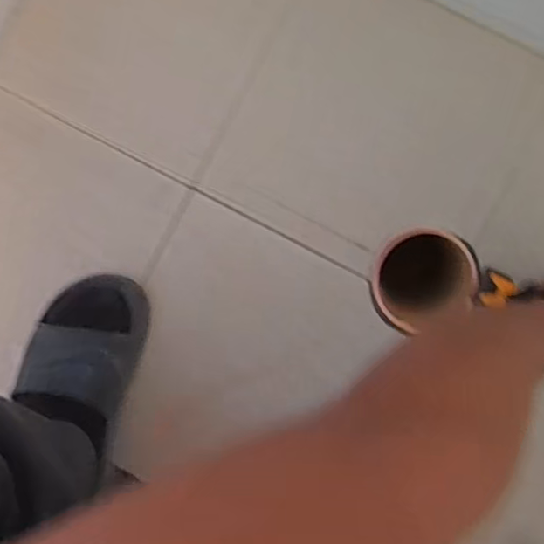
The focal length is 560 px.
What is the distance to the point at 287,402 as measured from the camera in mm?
612

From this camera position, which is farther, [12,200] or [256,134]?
[12,200]

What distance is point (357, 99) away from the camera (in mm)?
602

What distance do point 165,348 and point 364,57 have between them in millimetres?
380

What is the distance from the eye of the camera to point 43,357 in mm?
627

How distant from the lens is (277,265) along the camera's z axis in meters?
0.622

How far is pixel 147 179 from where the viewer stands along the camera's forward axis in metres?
0.642

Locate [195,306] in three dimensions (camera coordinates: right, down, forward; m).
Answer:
(-0.077, 0.034, 0.638)

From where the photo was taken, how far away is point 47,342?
2.065 ft

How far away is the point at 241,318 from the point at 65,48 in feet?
1.158

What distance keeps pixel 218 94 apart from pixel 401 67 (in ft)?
0.656

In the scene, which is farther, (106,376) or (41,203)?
(41,203)

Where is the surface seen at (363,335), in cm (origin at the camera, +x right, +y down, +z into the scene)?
(9.8, 6.5, 58.5)

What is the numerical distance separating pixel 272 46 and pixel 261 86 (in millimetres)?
45

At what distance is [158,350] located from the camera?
25.17 inches

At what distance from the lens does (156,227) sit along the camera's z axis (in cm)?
63.9

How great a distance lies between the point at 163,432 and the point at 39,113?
0.373 meters

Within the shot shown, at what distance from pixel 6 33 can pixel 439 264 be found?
24.28 inches

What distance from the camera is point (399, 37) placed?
580 millimetres

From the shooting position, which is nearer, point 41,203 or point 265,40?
point 265,40

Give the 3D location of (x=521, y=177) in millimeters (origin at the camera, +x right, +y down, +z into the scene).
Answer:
(267, -101, 560)
